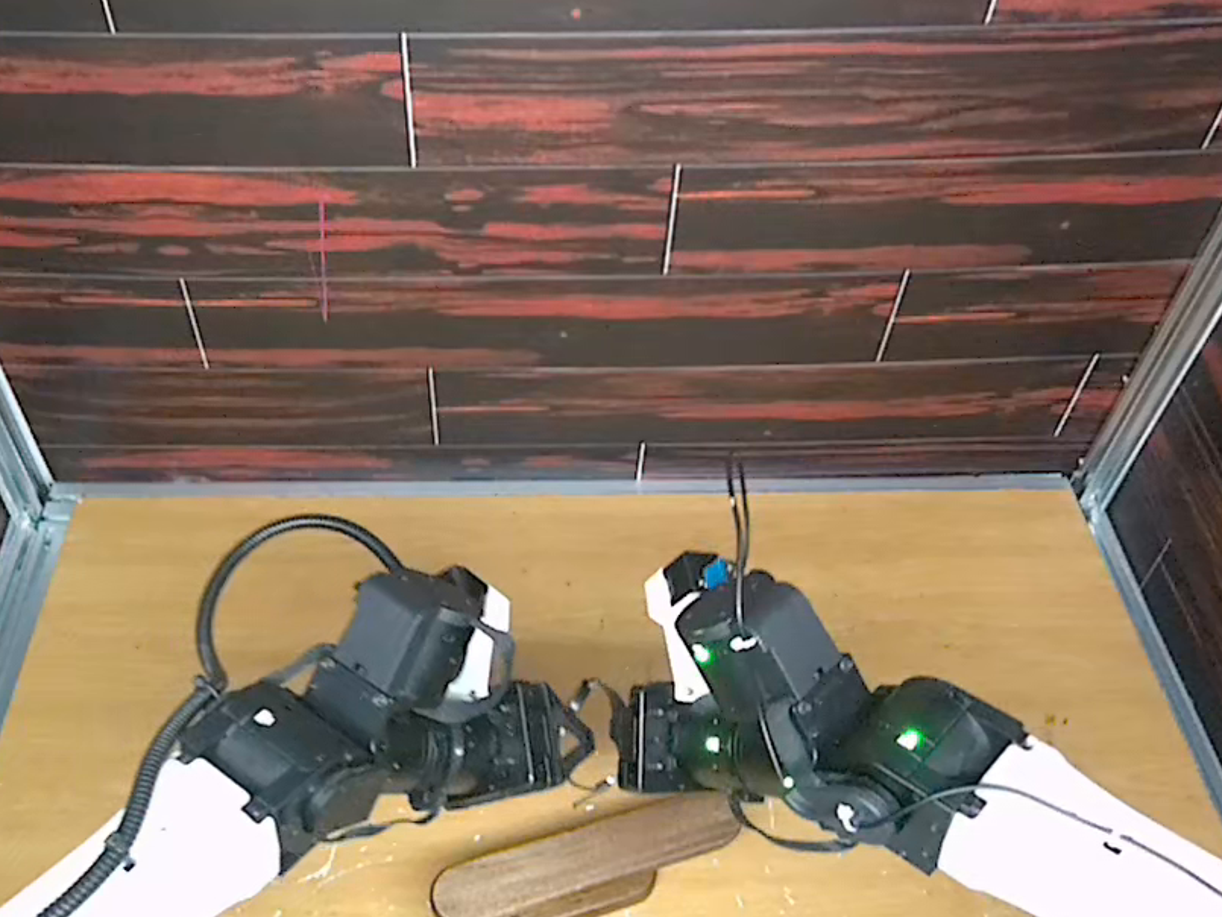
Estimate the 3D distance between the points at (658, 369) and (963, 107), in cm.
35.4
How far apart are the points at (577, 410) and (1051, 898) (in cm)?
76.5
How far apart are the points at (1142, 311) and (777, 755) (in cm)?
78.6
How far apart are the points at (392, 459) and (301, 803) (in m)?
0.750
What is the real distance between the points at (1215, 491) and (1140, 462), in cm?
15.3
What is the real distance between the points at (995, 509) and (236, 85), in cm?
87.5
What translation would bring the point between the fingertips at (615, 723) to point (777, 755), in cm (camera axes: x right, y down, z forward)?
6.3, -0.7, -20.5
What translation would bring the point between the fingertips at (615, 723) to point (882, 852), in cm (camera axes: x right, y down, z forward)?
10.2, 3.2, -24.7
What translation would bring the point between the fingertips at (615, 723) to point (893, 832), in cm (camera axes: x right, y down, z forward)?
10.6, 2.2, -25.1
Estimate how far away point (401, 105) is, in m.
0.903
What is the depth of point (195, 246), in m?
1.006
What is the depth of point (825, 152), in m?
0.934
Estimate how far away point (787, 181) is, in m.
0.958
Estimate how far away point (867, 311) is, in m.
1.069
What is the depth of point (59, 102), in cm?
90.4
